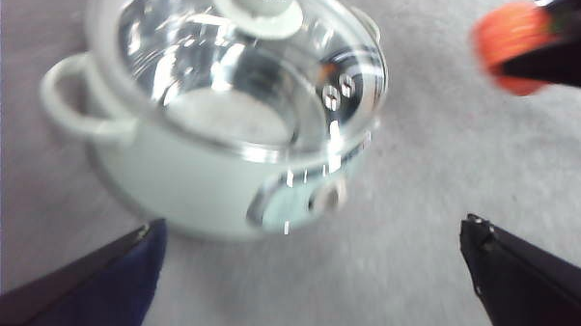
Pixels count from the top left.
remaining fingertip advance to the pot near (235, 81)?
14.4 inches ahead.
Shift needed to aim at the lid, excluding any forward motion?
Just 3.9 inches left and 0.3 inches up.
Would the hand remain short of the lid following a 20 inches forward move along its axis?
no
